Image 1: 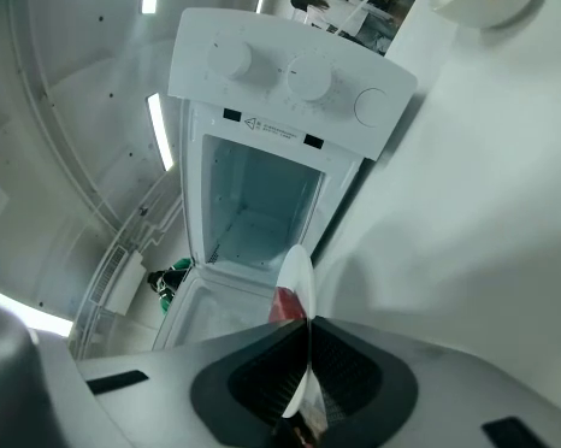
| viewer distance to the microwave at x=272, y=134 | 20.7 cm. |
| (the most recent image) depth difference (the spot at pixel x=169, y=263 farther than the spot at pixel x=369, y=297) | 291.0 cm. |
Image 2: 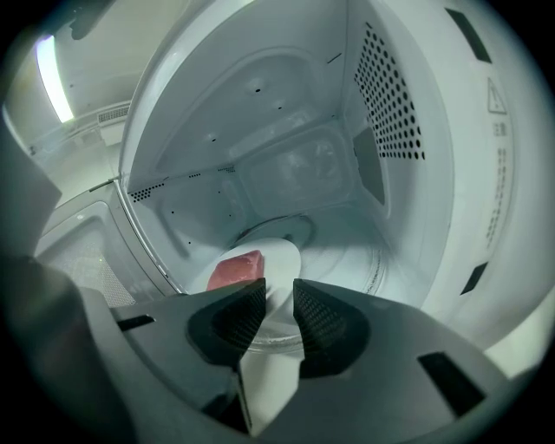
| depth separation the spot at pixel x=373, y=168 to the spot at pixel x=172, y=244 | 6.4 cm. |
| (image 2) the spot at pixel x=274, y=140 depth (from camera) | 24.9 cm. |
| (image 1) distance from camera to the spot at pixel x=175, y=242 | 325.9 cm. |
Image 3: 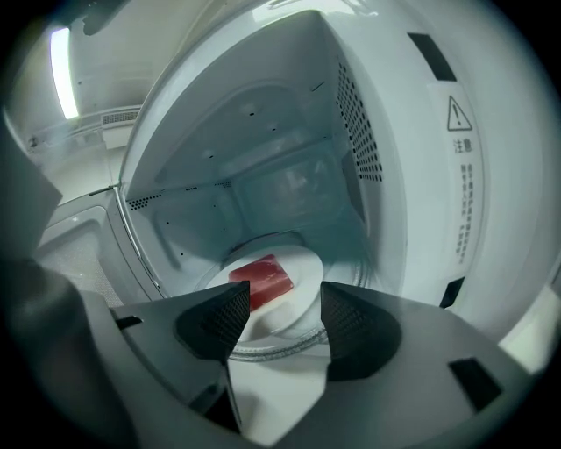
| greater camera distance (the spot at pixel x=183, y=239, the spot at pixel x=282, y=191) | The spot at pixel x=282, y=191. |
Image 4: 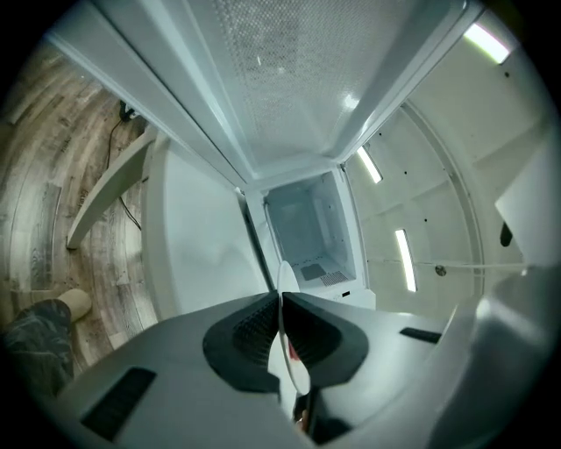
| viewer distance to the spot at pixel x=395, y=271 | 283.1 cm. |
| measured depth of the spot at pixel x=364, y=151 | 218.6 cm. |
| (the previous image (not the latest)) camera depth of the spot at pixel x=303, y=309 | 9.4 cm. |
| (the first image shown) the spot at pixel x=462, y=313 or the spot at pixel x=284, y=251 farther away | The spot at pixel x=284, y=251. |
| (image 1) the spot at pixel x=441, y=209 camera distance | 9.4 cm. |
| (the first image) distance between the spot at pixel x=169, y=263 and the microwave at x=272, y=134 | 357.7 cm. |
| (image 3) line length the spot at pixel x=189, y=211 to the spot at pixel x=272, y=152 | 21.0 cm. |
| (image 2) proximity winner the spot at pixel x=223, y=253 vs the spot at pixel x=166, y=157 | The spot at pixel x=166, y=157. |
